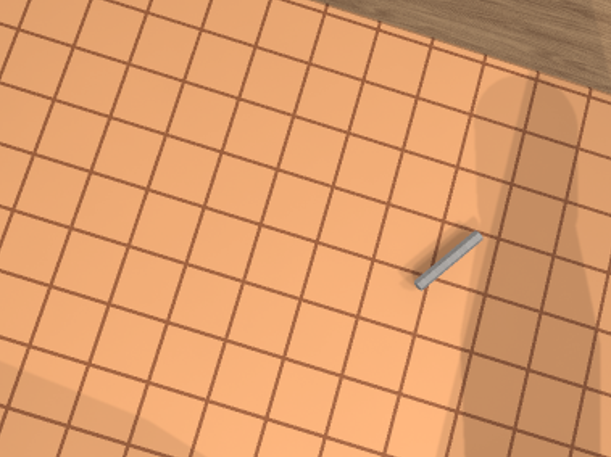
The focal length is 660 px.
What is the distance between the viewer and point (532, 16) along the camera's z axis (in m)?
1.065

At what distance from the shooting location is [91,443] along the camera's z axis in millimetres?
237

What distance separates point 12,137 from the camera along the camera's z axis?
0.243 m

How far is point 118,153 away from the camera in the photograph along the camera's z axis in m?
0.249

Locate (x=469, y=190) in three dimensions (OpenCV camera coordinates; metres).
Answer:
(0.065, -0.015, 0.270)

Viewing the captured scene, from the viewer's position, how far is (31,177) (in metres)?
0.243

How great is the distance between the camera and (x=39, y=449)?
0.768ft

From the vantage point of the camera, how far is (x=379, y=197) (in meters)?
0.264

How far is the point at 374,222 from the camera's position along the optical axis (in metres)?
0.262

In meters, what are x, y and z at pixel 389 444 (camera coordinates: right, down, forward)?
(0.031, 0.080, 0.254)

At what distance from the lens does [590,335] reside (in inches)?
10.68

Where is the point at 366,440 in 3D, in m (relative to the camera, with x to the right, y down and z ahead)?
(0.022, 0.079, 0.253)
